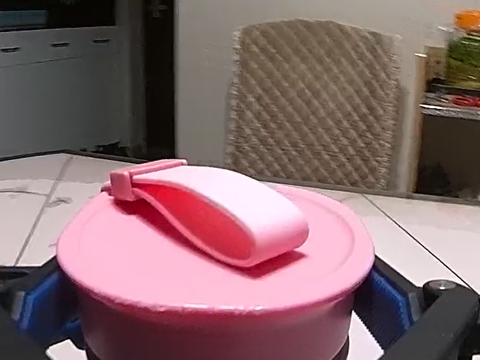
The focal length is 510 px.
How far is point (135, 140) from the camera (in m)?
3.462
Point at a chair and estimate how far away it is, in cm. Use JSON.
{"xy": [314, 103], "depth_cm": 123.5}
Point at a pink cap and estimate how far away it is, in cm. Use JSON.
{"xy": [212, 294], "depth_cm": 10.6}
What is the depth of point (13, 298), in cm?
10.1
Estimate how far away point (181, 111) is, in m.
1.592
